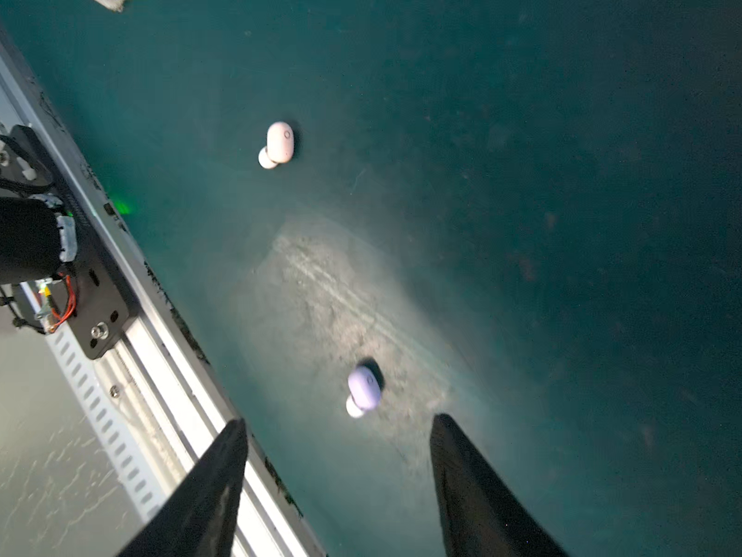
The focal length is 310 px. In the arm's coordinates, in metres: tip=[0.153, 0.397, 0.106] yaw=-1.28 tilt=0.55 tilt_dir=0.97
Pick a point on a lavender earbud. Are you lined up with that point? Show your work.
Lavender earbud: at (364, 388)
Spot straight below the gripper: (382, 340)
Offset right in the picture ≈ -0.008 m
Offset up in the picture ≈ -0.022 m
Picture right, in the arm's axes = (cos(yaw), sin(yaw)) = (cos(-1.28), sin(-1.28)) = (0.287, -0.958)
Picture up, in the arm's axes = (-sin(yaw), cos(yaw)) = (0.958, 0.287)
Move = offset right · picture right + offset up · picture up = -0.008 · (0.287, -0.958) + (-0.022) · (0.958, 0.287) = (-0.023, 0.001) m
Goal = tip + move = (0.153, 0.397) + (-0.023, 0.001) = (0.130, 0.398) m
Length of the move = √((-0.023)² + 0.001²) = 0.023 m
Lined up (within 0.02 m)? 0.023 ≥ 0.02, so no
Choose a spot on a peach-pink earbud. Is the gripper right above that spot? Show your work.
Peach-pink earbud: at (280, 143)
Spot straight below the gripper: (382, 340)
Offset right in the picture ≈ -0.058 m
Offset up in the picture ≈ 0.107 m
Picture right, in the arm's axes = (cos(yaw), sin(yaw)) = (cos(-1.28), sin(-1.28)) = (0.287, -0.958)
Picture up, in the arm's axes = (-sin(yaw), cos(yaw)) = (0.958, 0.287)
Move = offset right · picture right + offset up · picture up = -0.058 · (0.287, -0.958) + 0.107 · (0.958, 0.287) = (0.086, 0.086) m
Goal = tip + move = (0.153, 0.397) + (0.086, 0.086) = (0.239, 0.483) m
Length of the move = √(0.086² + 0.086²) = 0.122 m
Lined up (within 0.02 m)? 0.122 ≥ 0.02, so no
